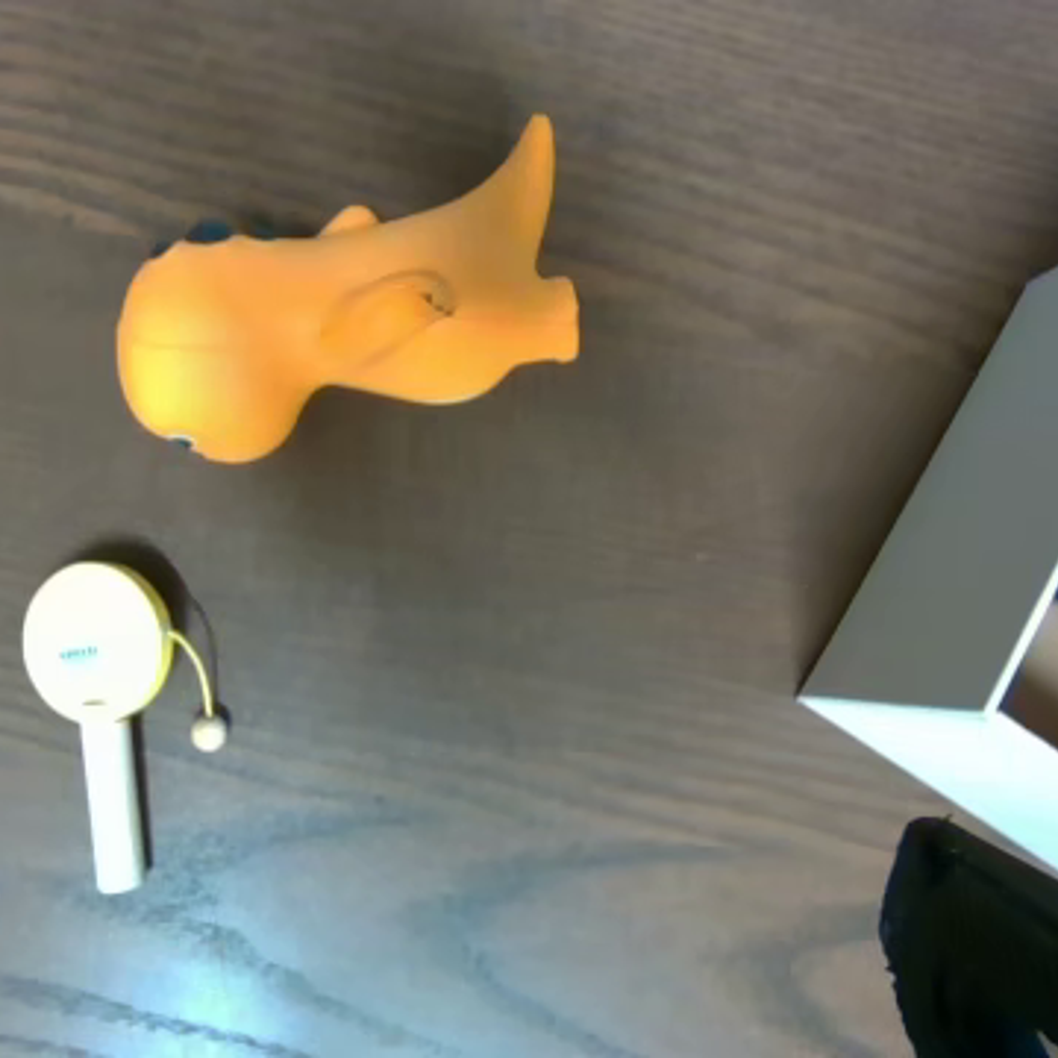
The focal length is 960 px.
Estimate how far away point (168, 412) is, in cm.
27.9
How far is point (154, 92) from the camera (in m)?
0.34
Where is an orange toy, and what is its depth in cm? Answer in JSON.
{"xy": [404, 307], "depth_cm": 25.9}
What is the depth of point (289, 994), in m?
0.31
